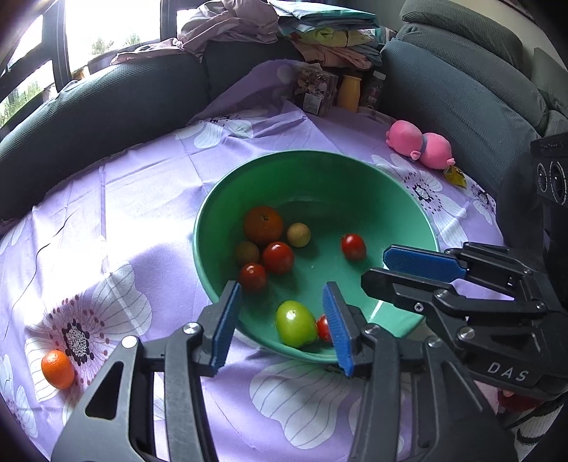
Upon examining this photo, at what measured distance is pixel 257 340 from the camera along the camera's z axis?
0.107 meters

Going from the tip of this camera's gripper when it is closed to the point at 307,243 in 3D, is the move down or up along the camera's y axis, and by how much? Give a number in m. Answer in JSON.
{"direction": "up", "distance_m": 0.022}

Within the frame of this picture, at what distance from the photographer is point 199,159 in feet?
1.067

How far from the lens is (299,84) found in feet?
1.507

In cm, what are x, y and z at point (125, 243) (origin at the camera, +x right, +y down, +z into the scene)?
(-18.0, 1.3, 19.7)

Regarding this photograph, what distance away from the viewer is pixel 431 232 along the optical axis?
0.534 ft

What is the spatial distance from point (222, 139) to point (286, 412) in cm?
39.8

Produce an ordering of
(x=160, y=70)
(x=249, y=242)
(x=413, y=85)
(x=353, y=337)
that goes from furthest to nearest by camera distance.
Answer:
(x=413, y=85) > (x=160, y=70) > (x=249, y=242) > (x=353, y=337)

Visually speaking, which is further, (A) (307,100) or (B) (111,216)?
(A) (307,100)

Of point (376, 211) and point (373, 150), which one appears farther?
point (373, 150)

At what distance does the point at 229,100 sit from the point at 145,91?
0.688 ft

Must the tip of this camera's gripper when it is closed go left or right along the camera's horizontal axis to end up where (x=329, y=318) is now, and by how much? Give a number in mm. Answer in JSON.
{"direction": "right", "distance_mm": 23}

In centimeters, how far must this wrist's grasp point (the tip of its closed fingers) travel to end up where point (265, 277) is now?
6.8

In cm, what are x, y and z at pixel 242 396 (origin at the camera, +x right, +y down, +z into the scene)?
(-3.2, 12.5, 13.0)

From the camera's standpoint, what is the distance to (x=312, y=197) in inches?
10.08

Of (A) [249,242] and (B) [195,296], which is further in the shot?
(A) [249,242]

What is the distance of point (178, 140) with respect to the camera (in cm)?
36.8

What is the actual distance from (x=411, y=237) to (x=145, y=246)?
0.268 metres

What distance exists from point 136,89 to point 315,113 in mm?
443

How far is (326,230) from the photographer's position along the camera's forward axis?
0.825ft

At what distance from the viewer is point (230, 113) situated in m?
0.454

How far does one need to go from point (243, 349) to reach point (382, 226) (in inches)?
7.39

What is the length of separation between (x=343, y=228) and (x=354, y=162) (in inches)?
3.06

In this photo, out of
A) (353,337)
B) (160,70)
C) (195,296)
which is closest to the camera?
(353,337)

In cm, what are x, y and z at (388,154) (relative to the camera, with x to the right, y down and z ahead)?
(23.2, -17.6, 42.8)

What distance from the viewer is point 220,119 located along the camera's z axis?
0.408 meters

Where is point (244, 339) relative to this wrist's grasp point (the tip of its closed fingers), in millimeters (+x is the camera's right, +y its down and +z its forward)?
(-30, 44, 15)
